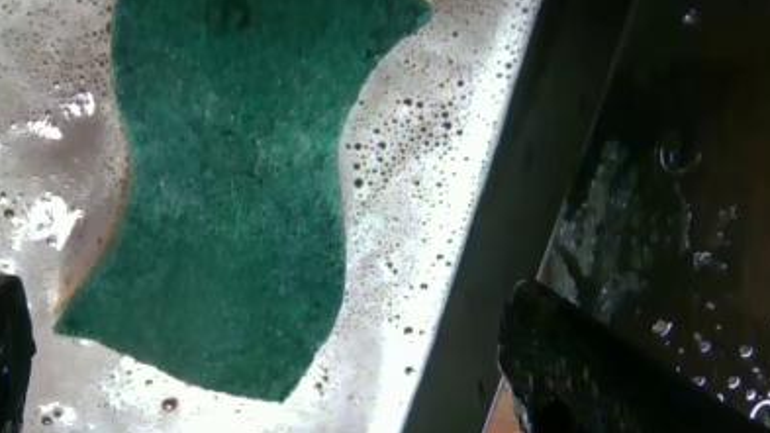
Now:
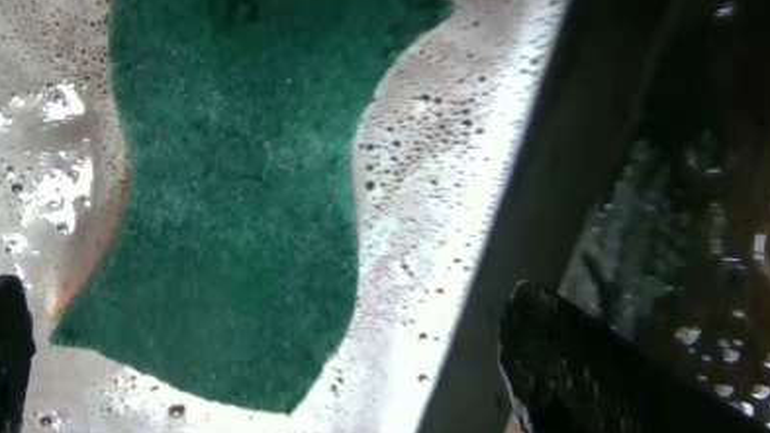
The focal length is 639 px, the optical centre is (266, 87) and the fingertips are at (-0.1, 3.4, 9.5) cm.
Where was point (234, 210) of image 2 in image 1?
[228, 205]
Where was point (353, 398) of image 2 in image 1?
[338, 397]
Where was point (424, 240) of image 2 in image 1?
[407, 238]
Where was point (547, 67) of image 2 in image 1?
[520, 71]
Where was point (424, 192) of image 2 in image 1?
[407, 193]
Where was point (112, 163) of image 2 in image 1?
[109, 165]
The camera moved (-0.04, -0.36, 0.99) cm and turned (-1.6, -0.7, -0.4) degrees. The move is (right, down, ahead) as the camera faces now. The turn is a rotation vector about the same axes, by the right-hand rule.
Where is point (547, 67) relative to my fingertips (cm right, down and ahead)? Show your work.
In image 1: (520, 71)
Lens distortion: small, but there's too little parallax to triangulate reliably
Depth ≈ 16.6 cm
Right of the camera = (x − centre x) × depth / focal length = (547 − 266) × 16.6 / 639 = 7.3 cm
Down from the camera = (y − centre y) × depth / focal length = (67 − 87) × 16.6 / 639 = -0.5 cm
From the fingertips = (right, down, depth) − fingertips = (7.3, -0.5, 16.6) − (-0.1, 3.4, 9.5) = (7.4, -3.9, 7.1) cm
Between the fingers? no
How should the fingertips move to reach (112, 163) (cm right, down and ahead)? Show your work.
In image 1: (109, 165)
Lens distortion: small
Without the rotation = (109, 165) rotated by (1.6, 0.7, 0.4) degrees = (117, 146)
Parallax in y = 146 − 163 = -17 px
Pixels from centre = 146 − 87 = 59 px
Depth = (focal length × move down − pixels from centre × move ahead) / parallax = (639 × (-0.36) − 59 × 0.99) / (-17) = (-230.04 − 58.41) / (-17) = -288.45 / (-17) = 17.0 cm
Right of the camera = (x − centre x) × depth / focal length = (112 − 266) × 17.0 / 639 = -4.1 cm
Down from the camera = (y − centre y) × depth / focal length = (163 − 87) × 17.0 / 639 = 2.0 cm
From the fingertips = (right, down, depth) − fingertips = (-4.1, 2.0, 17.0) − (-0.1, 3.4, 9.5) = (-4.0, -1.4, 7.5) cm
Between the fingers? no
